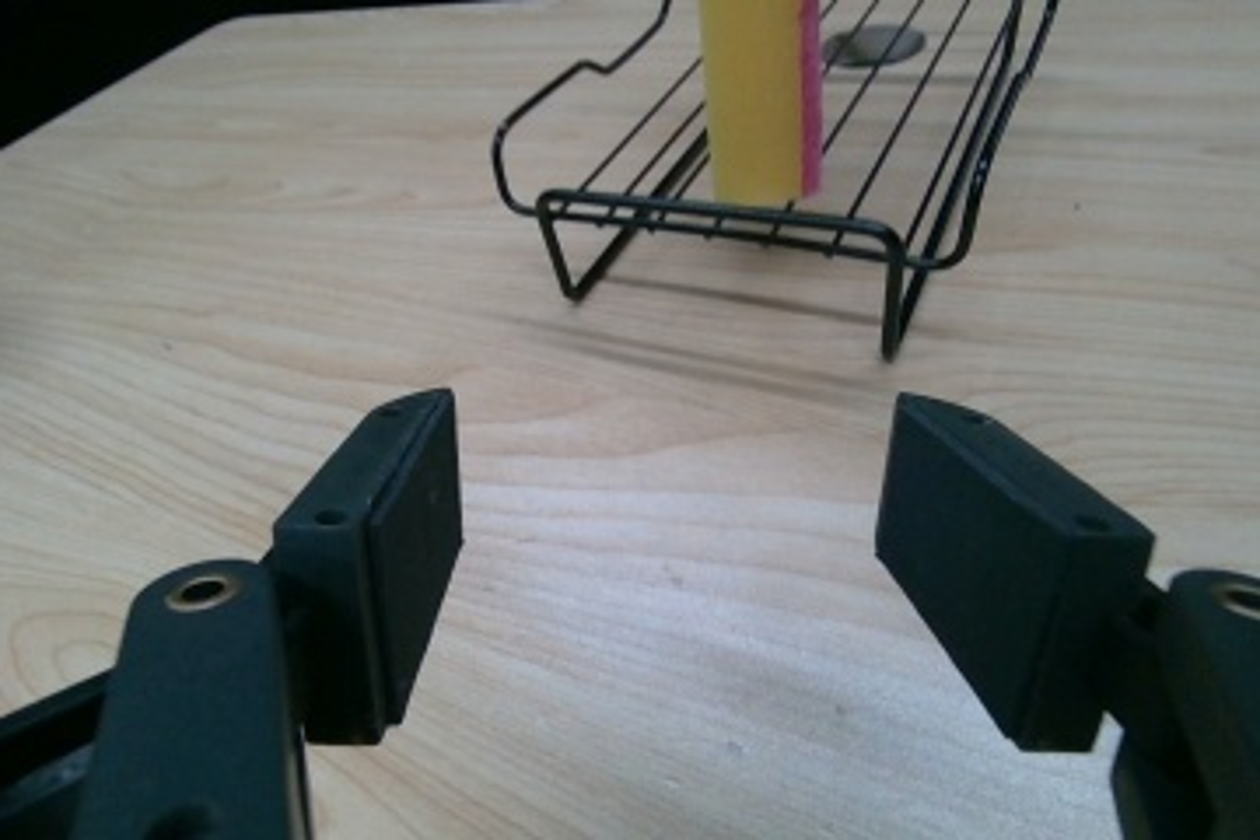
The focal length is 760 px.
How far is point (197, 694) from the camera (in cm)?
5.3
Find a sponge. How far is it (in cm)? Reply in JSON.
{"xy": [750, 78], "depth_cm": 19.4}
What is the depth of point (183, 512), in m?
0.234
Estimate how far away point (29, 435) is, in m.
0.280
